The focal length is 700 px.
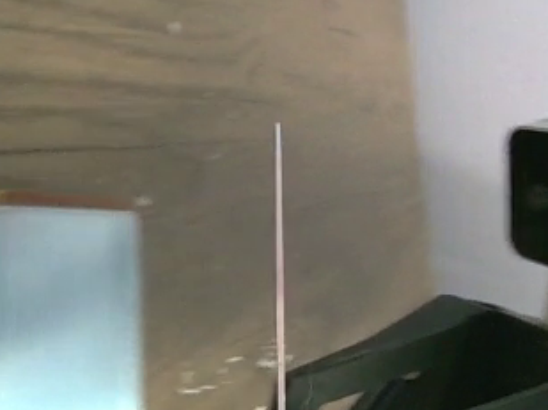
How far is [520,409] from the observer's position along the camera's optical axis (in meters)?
0.153

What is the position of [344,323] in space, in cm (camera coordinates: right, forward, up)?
(4.6, 45.4, -7.8)

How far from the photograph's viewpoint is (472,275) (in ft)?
2.388

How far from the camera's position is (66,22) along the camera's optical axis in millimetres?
228

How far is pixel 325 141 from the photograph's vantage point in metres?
0.447

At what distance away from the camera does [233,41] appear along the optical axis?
13.34 inches

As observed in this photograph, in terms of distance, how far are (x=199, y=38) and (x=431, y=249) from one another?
492 mm

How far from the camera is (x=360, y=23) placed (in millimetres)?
538

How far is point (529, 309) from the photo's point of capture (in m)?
0.708

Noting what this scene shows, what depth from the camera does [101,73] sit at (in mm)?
243

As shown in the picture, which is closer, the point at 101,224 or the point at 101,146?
the point at 101,224

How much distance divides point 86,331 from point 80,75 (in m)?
0.086

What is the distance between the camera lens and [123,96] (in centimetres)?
25.4

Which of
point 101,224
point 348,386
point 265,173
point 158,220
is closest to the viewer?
point 348,386

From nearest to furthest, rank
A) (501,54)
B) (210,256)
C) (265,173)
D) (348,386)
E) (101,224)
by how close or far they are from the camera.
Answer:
(348,386)
(101,224)
(210,256)
(265,173)
(501,54)

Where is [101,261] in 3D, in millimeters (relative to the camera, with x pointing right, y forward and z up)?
(-52, 209, -17)

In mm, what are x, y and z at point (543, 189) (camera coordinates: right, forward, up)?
(79, 204, 5)

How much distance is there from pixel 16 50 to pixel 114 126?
48 millimetres

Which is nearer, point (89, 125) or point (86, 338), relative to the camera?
point (86, 338)

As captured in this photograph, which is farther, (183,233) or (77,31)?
(183,233)

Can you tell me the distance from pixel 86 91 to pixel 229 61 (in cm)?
11.1

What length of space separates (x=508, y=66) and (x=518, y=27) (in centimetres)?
3.9

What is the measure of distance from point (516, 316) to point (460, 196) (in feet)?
1.752
